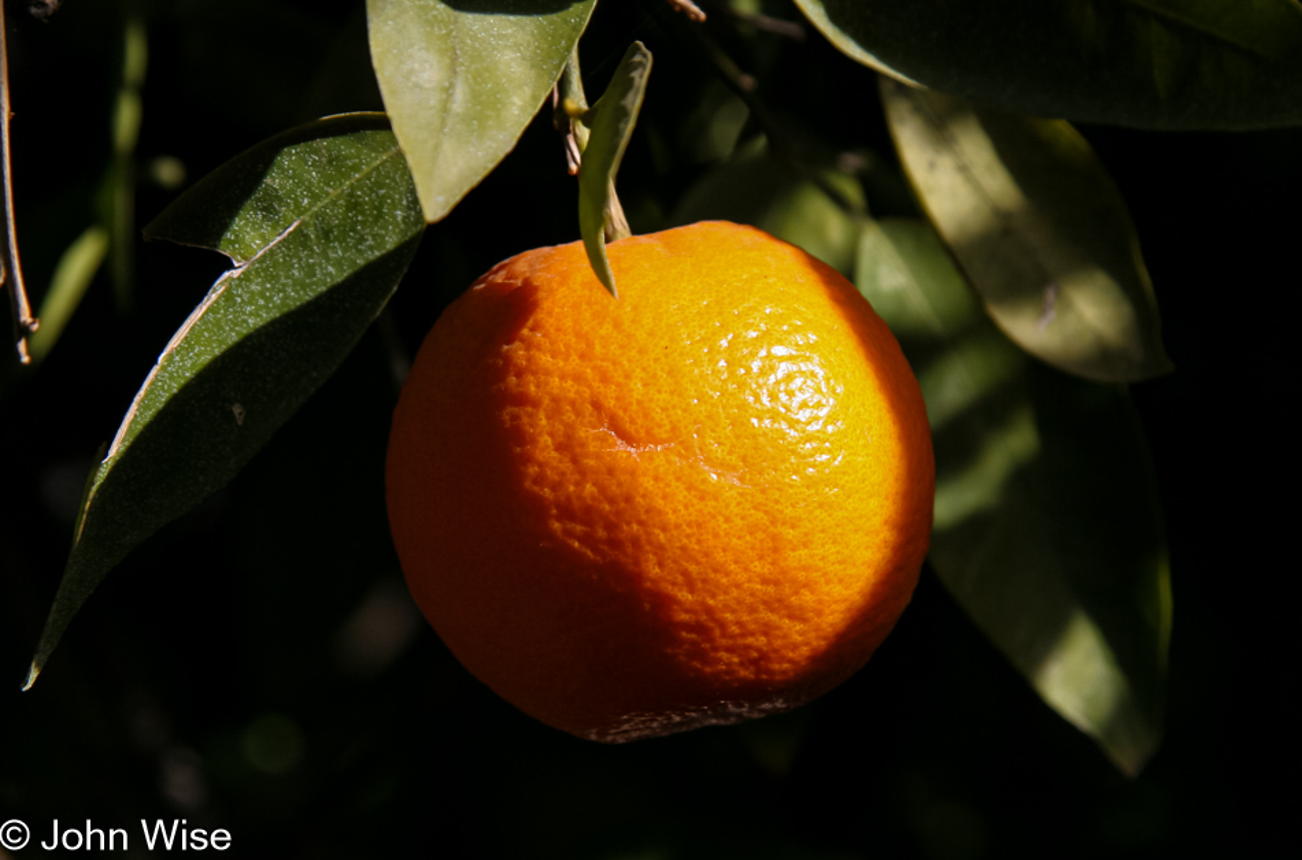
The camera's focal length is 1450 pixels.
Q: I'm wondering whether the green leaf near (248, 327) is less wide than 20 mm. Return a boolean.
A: False
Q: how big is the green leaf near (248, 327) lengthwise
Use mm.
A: 90
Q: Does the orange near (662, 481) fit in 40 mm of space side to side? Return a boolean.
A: False
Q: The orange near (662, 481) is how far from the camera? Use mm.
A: 186
